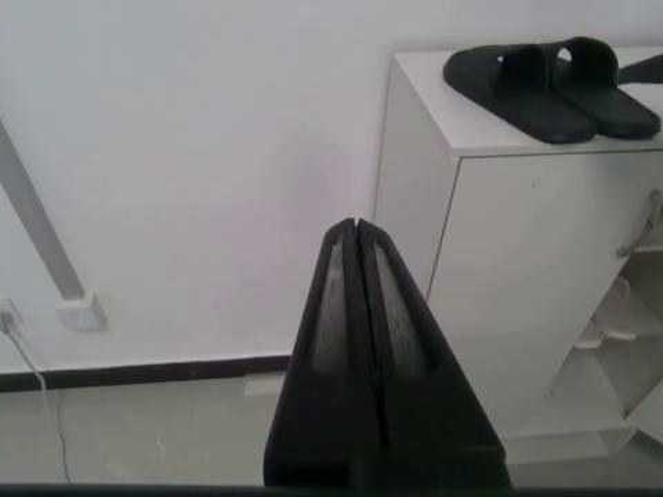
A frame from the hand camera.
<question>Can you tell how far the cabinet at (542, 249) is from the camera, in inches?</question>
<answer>16.6</answer>
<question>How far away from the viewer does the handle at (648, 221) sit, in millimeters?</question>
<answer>415</answer>
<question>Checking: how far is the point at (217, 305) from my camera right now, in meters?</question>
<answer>0.729</answer>
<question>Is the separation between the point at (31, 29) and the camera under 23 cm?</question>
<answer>No</answer>
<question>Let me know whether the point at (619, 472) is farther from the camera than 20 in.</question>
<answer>Yes</answer>
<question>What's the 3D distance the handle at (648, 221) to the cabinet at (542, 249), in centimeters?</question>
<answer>9.8</answer>
